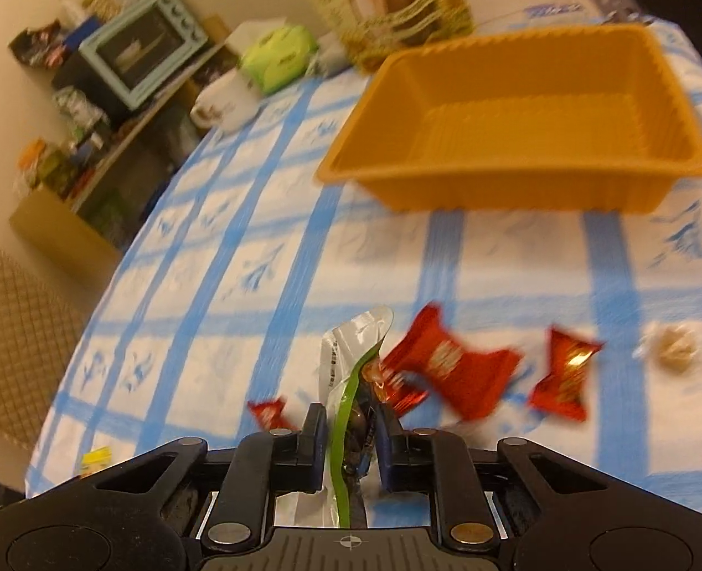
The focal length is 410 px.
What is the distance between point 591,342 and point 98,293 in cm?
136.7

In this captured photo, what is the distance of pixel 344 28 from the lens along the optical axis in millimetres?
483

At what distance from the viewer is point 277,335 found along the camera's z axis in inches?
12.51

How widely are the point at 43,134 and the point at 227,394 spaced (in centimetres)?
131.8

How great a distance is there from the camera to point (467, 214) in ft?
0.993

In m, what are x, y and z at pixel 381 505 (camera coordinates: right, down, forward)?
(0.017, 0.118, 0.201)

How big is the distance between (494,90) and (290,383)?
335 millimetres

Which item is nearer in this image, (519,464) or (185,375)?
(519,464)

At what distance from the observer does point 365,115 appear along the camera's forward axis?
342mm

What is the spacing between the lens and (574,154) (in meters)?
0.286

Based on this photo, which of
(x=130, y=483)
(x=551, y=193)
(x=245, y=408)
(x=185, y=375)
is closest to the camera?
(x=130, y=483)

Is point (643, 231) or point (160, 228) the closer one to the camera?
point (643, 231)

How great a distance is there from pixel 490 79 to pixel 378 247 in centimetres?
21.4

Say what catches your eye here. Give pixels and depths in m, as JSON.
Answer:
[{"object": "pale unwrapped sweet", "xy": [674, 348], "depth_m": 0.169}, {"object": "empty orange tray", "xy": [517, 96], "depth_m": 0.359}]

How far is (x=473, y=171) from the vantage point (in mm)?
239

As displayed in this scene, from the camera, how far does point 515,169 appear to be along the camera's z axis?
0.733 feet

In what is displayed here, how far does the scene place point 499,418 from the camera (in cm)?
20.6

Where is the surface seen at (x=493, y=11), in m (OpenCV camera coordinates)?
(0.228, -0.447, 0.535)
